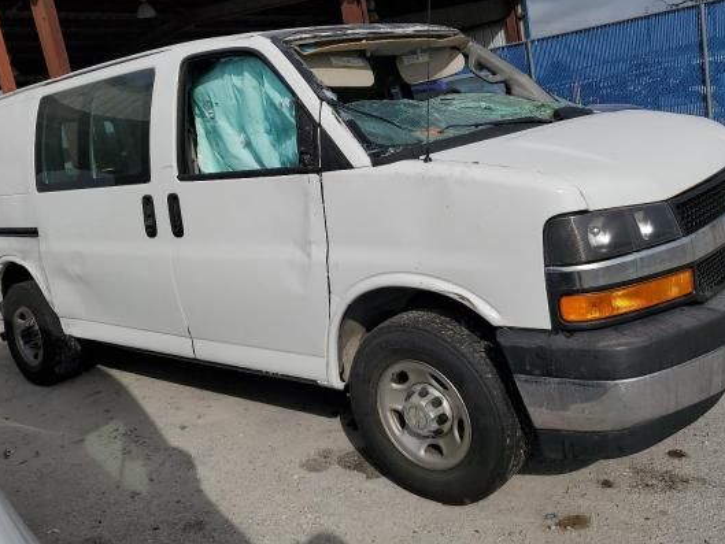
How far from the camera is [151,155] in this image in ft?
12.3

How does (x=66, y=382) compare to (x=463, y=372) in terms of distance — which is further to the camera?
(x=66, y=382)

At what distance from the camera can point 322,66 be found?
336cm

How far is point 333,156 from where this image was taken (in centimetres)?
296

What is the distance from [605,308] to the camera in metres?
2.41

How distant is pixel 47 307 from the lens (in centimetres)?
496

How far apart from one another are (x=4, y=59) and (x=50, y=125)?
5453 millimetres

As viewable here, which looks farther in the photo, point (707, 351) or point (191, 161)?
point (191, 161)

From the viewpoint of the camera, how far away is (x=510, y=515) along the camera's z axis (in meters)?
2.85

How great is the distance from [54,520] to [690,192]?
314cm

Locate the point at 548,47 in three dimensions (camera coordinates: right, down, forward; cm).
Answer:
(360, -434, 1359)

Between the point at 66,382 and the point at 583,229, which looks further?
the point at 66,382

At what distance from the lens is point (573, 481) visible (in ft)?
9.95

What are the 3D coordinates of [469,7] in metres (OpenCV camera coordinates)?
(3.11, -7.68, 20.47)

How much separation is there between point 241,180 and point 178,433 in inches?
64.3

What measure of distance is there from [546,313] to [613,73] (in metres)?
11.6

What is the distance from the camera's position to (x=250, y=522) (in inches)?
120

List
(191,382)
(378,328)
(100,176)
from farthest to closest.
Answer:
(191,382) > (100,176) > (378,328)

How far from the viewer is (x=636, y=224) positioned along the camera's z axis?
2.43m

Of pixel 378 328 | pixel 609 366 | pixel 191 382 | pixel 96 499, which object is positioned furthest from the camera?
pixel 191 382

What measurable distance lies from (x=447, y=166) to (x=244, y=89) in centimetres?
127

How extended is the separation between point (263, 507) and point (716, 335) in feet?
6.56

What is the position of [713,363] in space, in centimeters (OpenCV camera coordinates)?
(124, 32, 248)
